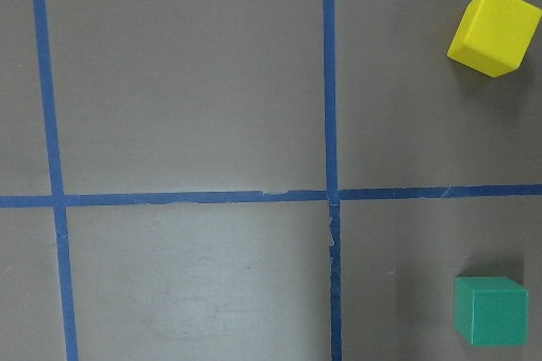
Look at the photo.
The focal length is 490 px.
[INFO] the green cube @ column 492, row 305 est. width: 6.3 cm
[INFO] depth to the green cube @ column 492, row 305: 41.8 cm
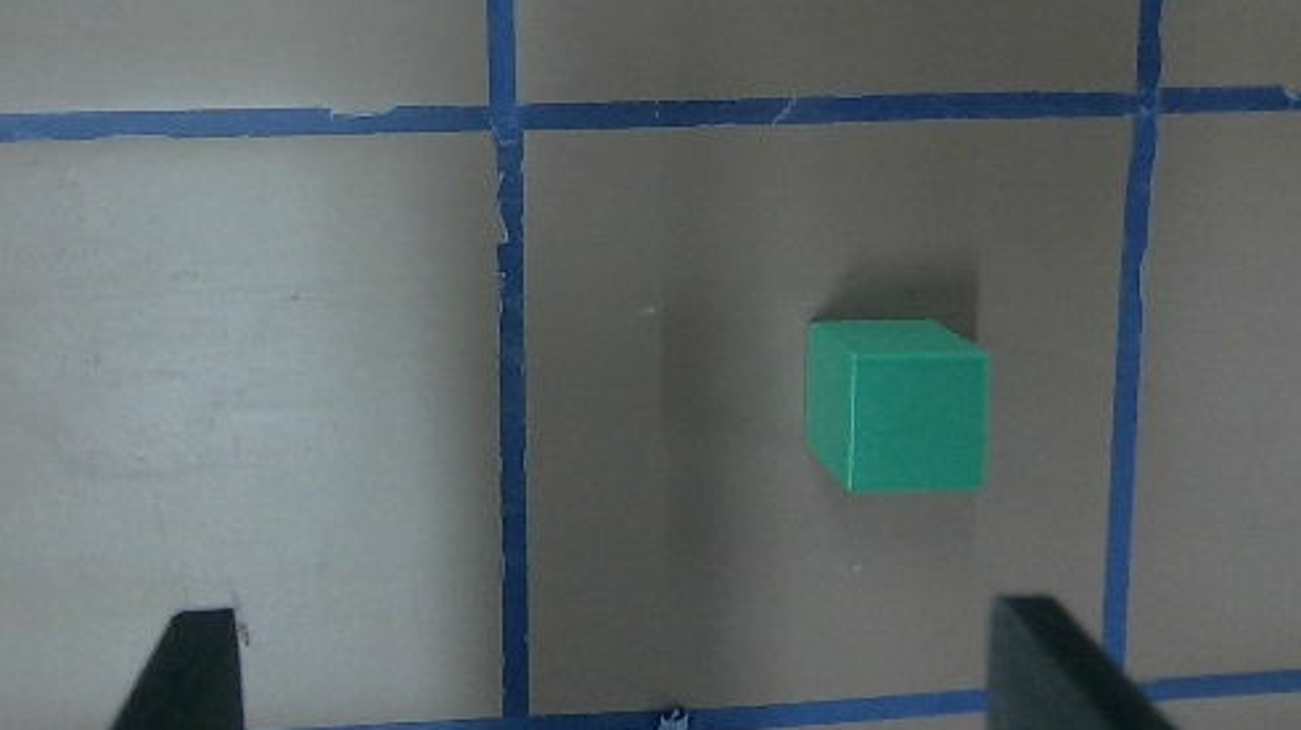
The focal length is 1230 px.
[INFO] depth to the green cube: 41.8 cm
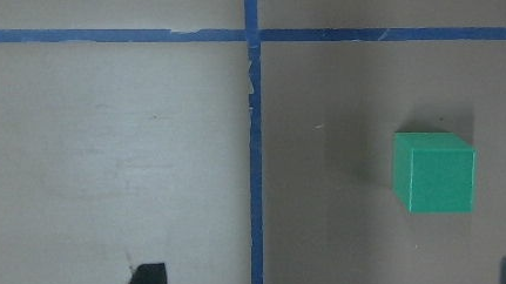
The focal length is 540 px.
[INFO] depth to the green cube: 39.7 cm
